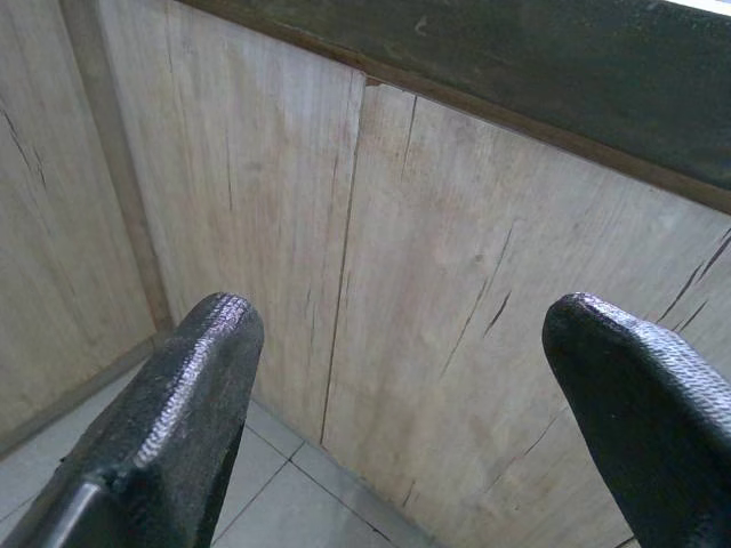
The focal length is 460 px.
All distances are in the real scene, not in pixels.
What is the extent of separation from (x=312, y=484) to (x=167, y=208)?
52.8 centimetres

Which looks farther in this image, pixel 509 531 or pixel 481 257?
pixel 509 531

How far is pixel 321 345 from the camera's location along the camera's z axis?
0.64 meters

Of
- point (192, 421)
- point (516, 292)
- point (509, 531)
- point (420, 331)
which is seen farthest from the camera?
point (509, 531)

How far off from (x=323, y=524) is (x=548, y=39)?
0.78m

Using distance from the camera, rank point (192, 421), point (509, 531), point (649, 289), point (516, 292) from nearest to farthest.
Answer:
point (192, 421) → point (649, 289) → point (516, 292) → point (509, 531)

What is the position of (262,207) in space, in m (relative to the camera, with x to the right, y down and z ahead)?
(-0.123, -0.077, 0.556)

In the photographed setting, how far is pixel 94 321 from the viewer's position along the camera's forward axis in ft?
2.60

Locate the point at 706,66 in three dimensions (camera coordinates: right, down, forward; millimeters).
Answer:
(175, -105, 237)

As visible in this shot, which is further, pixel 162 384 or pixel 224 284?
pixel 224 284

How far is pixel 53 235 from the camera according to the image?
66.6 centimetres

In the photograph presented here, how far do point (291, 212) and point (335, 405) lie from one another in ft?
1.08

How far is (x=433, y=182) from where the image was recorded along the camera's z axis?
389mm

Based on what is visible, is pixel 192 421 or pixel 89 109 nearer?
pixel 192 421

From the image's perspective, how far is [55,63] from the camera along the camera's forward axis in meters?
0.58

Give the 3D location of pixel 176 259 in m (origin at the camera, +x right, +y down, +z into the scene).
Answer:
(-0.319, -0.020, 0.783)

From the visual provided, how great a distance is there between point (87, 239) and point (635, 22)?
29.36 inches

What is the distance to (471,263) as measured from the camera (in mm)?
411

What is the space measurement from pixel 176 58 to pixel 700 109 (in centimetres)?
49.2

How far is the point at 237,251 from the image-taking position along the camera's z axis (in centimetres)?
64.6

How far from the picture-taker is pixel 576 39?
263 millimetres

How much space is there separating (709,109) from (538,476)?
40.7 cm

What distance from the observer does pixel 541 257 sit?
366 mm
